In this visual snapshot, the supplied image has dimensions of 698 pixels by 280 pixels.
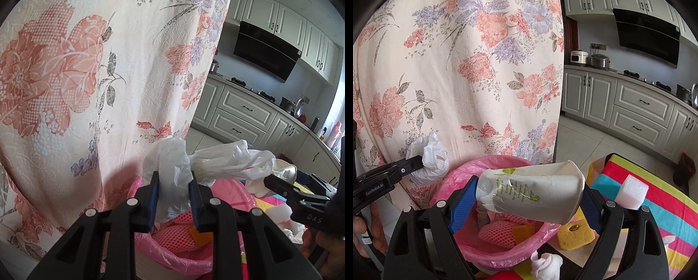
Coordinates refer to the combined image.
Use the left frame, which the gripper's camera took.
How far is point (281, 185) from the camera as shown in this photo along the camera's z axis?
0.118 meters

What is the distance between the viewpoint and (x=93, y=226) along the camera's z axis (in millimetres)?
54

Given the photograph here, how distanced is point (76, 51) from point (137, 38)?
11.8 centimetres

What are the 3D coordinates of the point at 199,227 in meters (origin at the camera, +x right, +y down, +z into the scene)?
(0.015, 0.049, 0.066)

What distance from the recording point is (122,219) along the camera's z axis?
2.45 inches

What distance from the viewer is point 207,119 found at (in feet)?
5.868

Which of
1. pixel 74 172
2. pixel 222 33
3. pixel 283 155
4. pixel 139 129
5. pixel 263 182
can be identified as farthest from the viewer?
pixel 222 33

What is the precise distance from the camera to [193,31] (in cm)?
19.2

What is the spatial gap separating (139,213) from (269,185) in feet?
0.504

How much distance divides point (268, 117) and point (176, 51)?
5.499 feet

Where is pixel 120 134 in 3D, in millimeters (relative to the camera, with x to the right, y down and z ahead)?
(-88, -10, 226)

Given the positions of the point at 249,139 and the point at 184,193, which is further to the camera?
the point at 249,139

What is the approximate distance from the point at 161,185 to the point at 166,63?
19.5 cm

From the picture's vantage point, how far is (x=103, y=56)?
0.362 ft

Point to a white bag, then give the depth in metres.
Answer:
[174, 171], 0.111 metres

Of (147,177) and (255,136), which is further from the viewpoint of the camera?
(255,136)

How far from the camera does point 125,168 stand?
0.290 metres

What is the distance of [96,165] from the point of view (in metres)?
0.140
